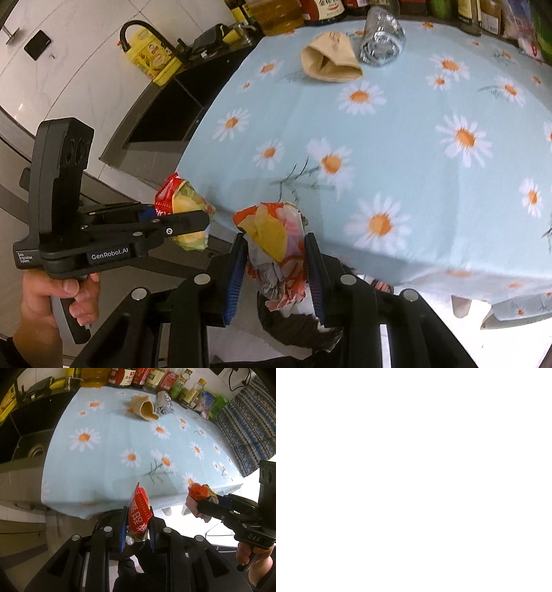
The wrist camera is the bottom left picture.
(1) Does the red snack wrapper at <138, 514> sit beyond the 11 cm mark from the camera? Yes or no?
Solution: no
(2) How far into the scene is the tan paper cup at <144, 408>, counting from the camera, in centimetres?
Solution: 22.0 cm
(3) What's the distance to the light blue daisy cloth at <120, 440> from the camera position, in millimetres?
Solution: 199 mm
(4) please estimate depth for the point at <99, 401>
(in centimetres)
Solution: 22.7 cm
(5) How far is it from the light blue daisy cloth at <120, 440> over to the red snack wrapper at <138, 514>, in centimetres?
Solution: 16.4 cm
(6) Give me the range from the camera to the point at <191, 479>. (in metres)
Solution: 0.228 m
